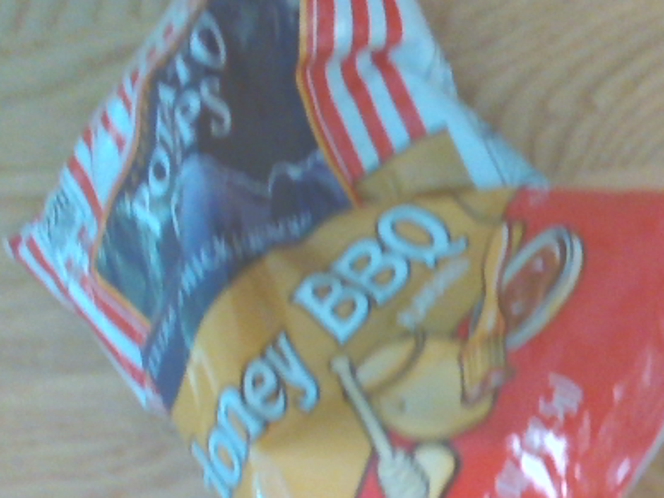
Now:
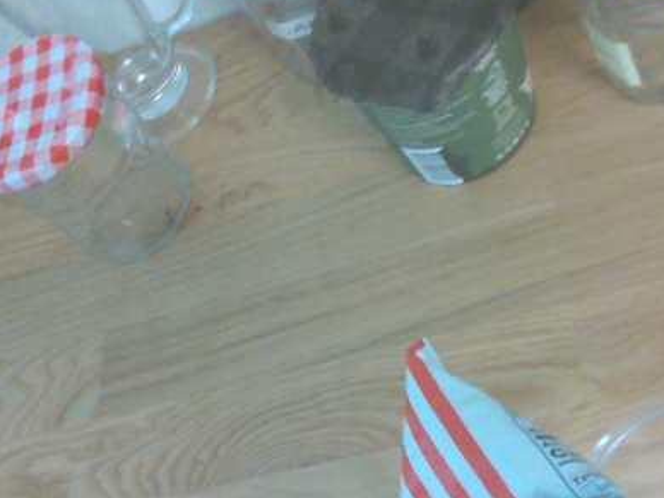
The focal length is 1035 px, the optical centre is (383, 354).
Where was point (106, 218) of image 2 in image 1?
out of view
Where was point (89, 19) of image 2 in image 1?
out of view
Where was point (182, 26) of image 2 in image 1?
out of view
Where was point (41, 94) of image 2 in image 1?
out of view
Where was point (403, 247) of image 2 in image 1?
out of view
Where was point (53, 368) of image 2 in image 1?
out of view
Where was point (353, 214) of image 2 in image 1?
out of view
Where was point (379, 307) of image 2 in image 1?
out of view
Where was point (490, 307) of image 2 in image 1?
out of view
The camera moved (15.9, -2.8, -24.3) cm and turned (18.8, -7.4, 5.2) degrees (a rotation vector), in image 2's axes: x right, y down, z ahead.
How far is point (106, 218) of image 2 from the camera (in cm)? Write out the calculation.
Match in image 1: out of view, so can't triangulate
Estimated depth ≈ 52.6 cm
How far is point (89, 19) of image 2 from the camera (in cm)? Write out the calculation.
Match in image 1: out of view, so can't triangulate
Estimated depth ≈ 55.6 cm
